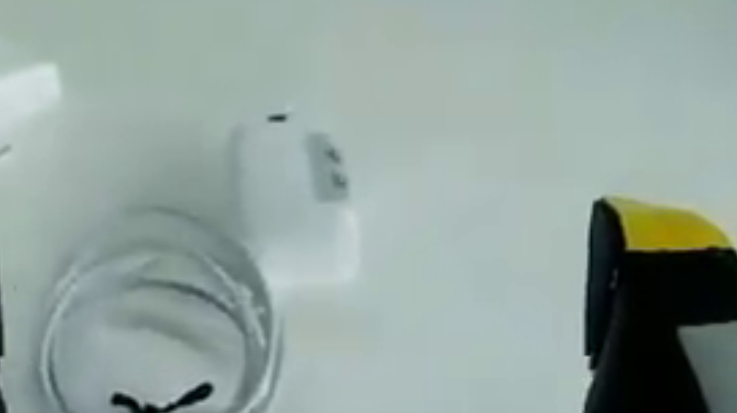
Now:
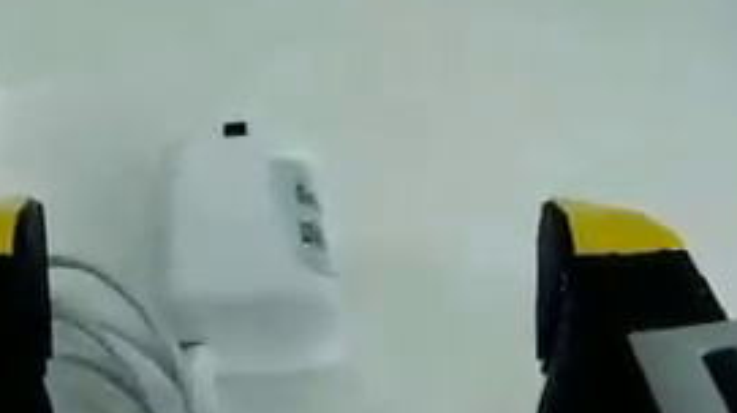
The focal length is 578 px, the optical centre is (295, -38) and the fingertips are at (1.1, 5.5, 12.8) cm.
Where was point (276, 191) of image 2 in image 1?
[312, 155]
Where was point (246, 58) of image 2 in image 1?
[278, 69]
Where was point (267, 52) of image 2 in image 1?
[297, 65]
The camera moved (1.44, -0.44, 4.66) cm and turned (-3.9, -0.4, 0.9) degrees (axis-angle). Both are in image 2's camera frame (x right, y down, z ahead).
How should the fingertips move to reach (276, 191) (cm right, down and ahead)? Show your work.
Match in image 1: (312, 155)
Lens distortion: small
With the camera's turn undone = (312, 155) rotated by (3.9, 0.4, -0.9) degrees = (318, 112)
Shift in y = 112 - 191 = -79 px
Pixels from centre = 112 - (-38) = 150 px
Depth = (focal length * move down - pixels from centre * move ahead) / shift = (578 * (-0.44) - 150 * 4.66) / (-79) = (-254.32 - 699) / (-79) = -953.32 / (-79) = 12.1 cm
Right of the camera ≈ -0.4 cm
Down from the camera ≈ 5.1 cm
Offset = (right, down, depth) - fingertips = (-0.4, 5.1, 12.1) - (1.1, 5.5, 12.8) = (-1.5, -0.4, -0.7) cm
Between the fingers? yes
